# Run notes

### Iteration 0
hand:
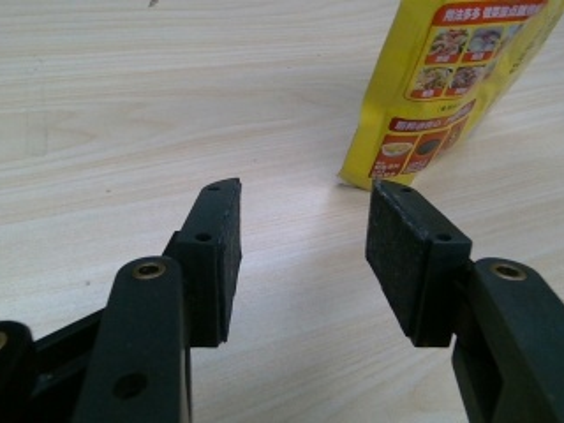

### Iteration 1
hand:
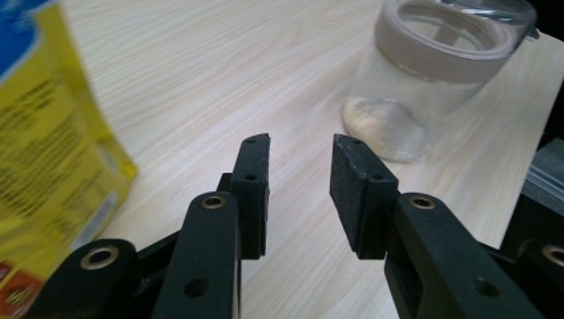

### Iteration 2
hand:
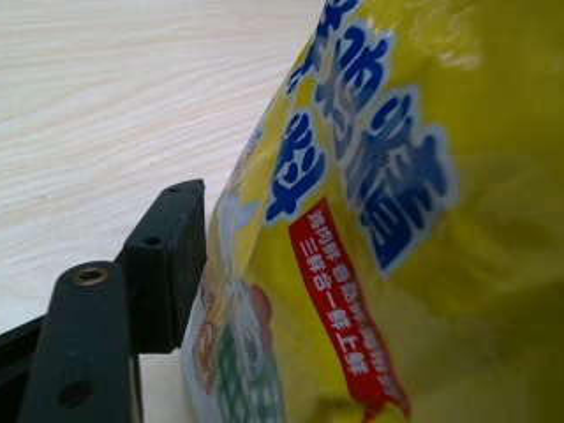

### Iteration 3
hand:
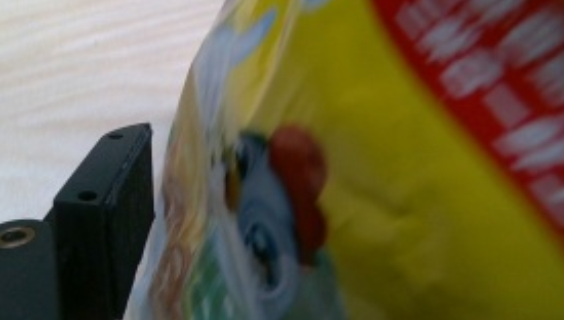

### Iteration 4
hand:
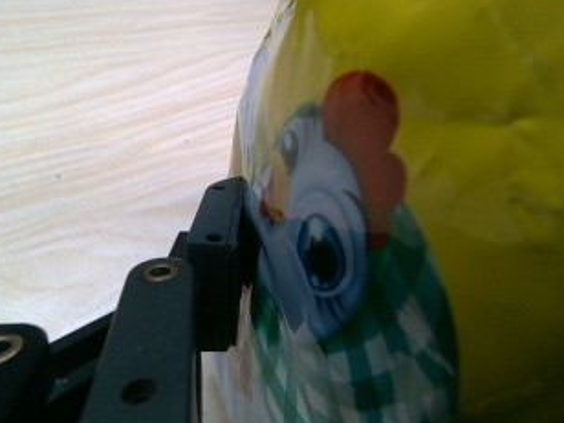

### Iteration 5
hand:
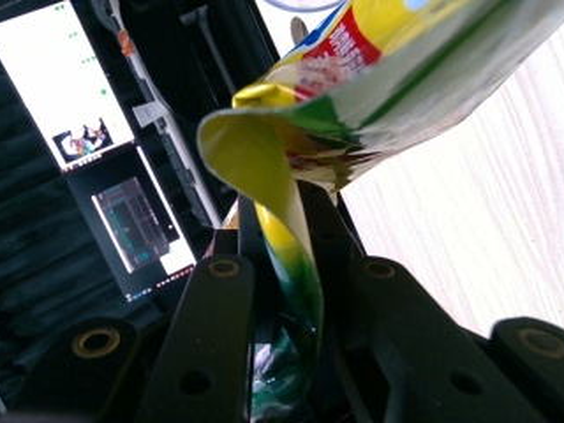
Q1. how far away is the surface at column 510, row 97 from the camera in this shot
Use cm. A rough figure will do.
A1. I'd say 28 cm.

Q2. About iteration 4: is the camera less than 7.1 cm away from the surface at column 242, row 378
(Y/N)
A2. N.

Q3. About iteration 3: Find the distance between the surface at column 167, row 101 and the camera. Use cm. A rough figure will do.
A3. 19 cm, roughly.

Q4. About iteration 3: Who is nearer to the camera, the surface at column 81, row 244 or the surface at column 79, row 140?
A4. The surface at column 81, row 244 is closer.

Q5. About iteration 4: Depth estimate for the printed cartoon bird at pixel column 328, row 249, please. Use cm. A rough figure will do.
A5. Close to 6 cm.

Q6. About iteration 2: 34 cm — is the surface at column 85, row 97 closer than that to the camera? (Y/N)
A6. Y.

